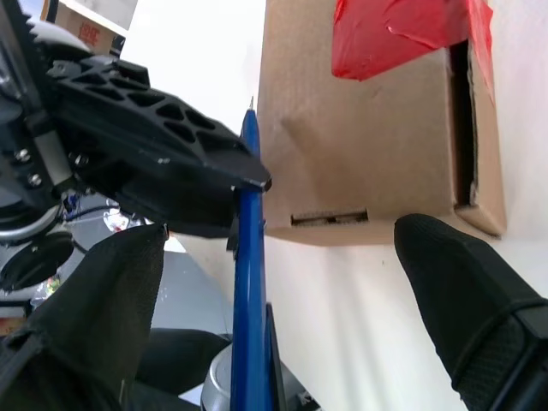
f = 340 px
- 50 millimeters: is the box at (360, 145) farther than that from the camera? Return JSON.
- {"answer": true}
- 50 millimeters: is the blue cutter at (249, 282) farther than that from the camera? Return JSON.
- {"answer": true}
- 60 millimeters: is point (509, 109) farther than that from the camera? Return JSON.
- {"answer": true}
- 76 millimeters: is the red tape at (395, 30) farther than that from the camera? Return JSON.
- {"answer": true}
- 83 millimeters: is point (293, 14) farther than that from the camera? Return JSON.
- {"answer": true}
